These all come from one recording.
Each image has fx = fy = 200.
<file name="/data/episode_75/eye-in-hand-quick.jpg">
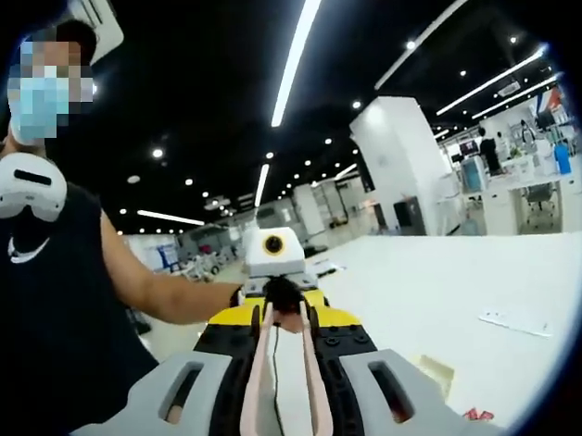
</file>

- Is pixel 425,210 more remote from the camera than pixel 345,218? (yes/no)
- No.
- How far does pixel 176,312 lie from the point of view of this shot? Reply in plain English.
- 30 cm.
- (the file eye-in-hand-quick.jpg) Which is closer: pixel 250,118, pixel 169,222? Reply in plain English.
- Closer: pixel 250,118
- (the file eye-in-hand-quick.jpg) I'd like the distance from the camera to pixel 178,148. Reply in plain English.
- That's 271 cm.
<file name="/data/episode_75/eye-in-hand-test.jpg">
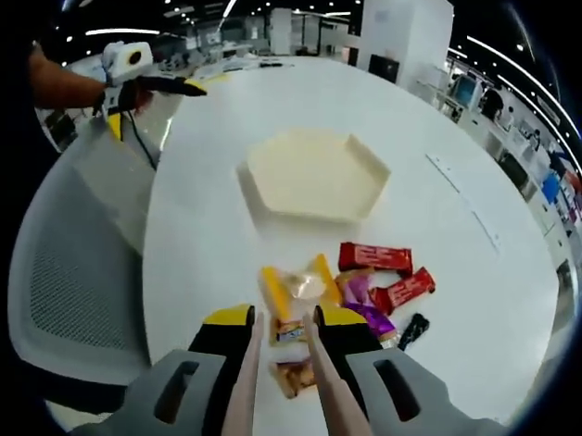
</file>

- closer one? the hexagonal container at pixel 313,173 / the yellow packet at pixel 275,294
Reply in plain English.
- the yellow packet
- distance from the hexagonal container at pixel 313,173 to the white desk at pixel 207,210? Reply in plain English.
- Roughly 16 cm.
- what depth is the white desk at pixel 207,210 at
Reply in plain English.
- About 25 cm from the camera.
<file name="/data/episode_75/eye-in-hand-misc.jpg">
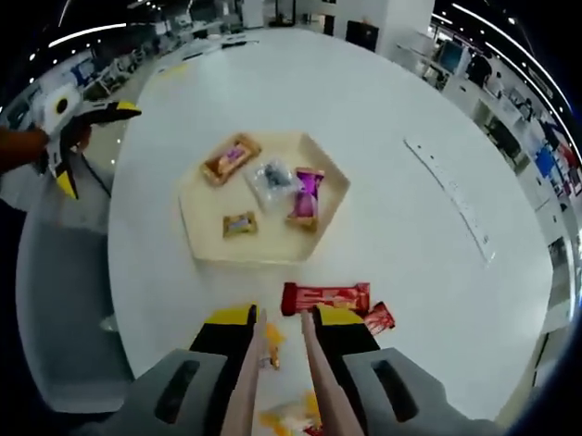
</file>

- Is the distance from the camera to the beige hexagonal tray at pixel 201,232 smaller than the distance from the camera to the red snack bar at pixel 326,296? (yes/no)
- No.
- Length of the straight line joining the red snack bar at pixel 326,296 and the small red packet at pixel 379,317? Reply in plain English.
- I'd say 6 cm.
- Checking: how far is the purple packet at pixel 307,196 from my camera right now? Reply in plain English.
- Close to 23 cm.
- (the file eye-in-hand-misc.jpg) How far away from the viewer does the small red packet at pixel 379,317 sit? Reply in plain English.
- I'd estimate 17 cm.
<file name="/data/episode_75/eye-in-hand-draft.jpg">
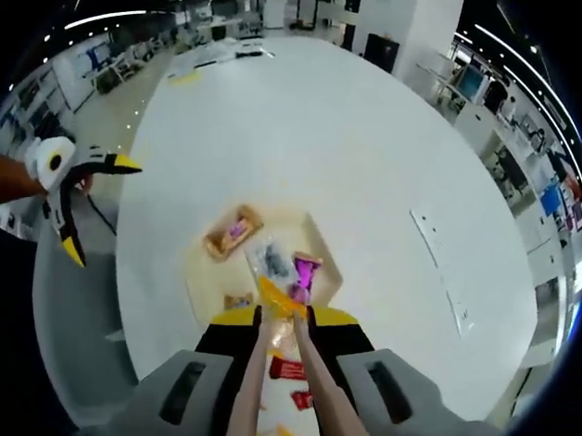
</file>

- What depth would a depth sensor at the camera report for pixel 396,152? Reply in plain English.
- Close to 43 cm.
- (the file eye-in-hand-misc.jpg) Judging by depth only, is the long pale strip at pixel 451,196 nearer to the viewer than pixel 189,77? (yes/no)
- Yes.
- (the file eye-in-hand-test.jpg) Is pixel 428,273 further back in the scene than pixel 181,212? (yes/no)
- No.
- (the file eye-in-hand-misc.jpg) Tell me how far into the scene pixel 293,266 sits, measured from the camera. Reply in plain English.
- I'd estimate 22 cm.
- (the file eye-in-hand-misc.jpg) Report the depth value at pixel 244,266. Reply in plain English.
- Somewhere near 22 cm.
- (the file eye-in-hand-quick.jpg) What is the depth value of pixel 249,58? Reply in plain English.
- 154 cm or so.
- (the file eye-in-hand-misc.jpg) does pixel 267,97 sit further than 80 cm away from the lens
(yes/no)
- No.
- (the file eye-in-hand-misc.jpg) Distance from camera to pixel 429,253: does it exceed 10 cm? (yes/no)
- Yes.
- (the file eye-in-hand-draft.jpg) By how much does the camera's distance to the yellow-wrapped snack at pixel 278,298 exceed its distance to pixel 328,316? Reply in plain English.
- The yellow-wrapped snack at pixel 278,298 is farther by 5 cm.
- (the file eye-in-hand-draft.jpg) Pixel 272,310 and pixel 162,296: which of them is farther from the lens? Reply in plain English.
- That would be pixel 162,296.
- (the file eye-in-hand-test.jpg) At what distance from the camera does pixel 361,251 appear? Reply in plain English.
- Looks like 21 cm.
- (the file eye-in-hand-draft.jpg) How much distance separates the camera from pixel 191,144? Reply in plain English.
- Estimated at 40 cm.
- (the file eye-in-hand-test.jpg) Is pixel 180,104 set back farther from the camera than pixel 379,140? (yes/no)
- Yes.
